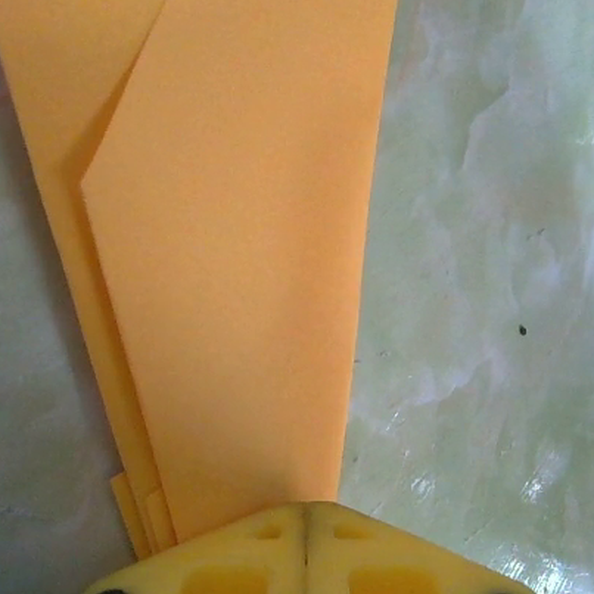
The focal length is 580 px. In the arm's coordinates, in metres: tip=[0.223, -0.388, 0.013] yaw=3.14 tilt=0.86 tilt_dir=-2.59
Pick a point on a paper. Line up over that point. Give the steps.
Paper: at (242, 258)
Going straight down, the gripper lands at: (306, 497)
Offset right in the image ~ -0.016 m
Offset up in the image ~ 0.039 m
Image right, in the arm's axes = (cos(yaw), sin(yaw)) = (cos(3.14), sin(3.14)) = (-1.000, 0.002)
Image up, in the arm's axes = (-sin(yaw), cos(yaw)) = (-0.002, -1.000)
Move = offset right * image right + offset up * image up = -0.016 * (-1.000, 0.002) + 0.039 * (-0.002, -1.000) = (0.016, -0.039) m
Goal = tip + move = (0.223, -0.388) + (0.016, -0.039) = (0.239, -0.427) m
Length of the move = sqrt(0.016**2 + (-0.039)**2) = 0.042 m
Lined up before the move (within 0.02 m)? 0.042 >= 0.02, so no
